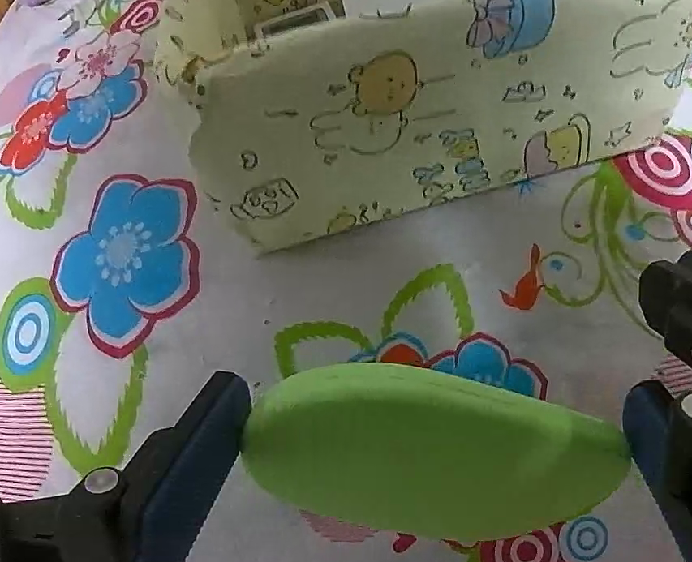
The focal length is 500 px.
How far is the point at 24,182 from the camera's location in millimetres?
254

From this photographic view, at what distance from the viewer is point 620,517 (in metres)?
0.14

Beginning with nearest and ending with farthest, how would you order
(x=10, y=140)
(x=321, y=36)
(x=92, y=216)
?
(x=321, y=36)
(x=92, y=216)
(x=10, y=140)

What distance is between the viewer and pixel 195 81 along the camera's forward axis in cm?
11.6

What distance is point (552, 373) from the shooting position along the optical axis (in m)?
0.17

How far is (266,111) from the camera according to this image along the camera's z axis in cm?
13.3

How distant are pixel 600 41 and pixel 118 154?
24.0 centimetres

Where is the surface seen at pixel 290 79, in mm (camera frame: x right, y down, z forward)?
(-16, -52, 122)

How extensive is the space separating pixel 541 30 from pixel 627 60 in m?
0.04

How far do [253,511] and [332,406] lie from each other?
89mm

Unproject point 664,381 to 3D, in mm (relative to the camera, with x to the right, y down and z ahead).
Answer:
(118, 41, 158)

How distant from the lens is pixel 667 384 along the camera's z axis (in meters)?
0.16

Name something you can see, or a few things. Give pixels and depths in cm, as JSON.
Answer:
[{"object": "flowered tablecloth", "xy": [348, 291], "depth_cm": 19.4}]

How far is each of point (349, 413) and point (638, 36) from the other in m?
0.15

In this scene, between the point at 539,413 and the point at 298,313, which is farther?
the point at 298,313

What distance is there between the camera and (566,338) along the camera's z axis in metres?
0.17

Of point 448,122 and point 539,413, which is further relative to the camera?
point 448,122

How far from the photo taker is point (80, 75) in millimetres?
298
